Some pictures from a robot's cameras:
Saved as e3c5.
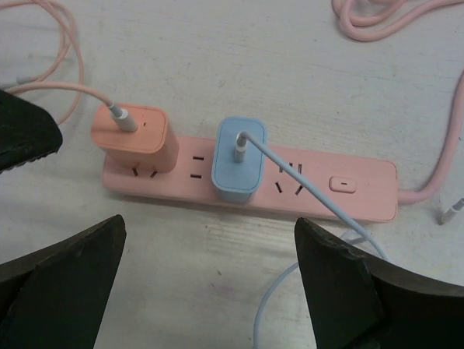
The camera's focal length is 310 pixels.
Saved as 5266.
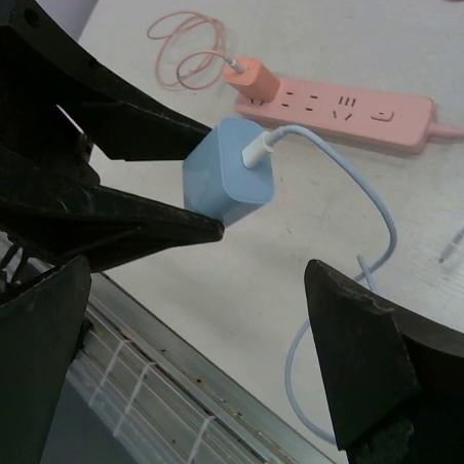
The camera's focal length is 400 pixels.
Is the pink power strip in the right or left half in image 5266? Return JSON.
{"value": "right"}
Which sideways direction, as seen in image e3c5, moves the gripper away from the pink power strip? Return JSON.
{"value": "left"}
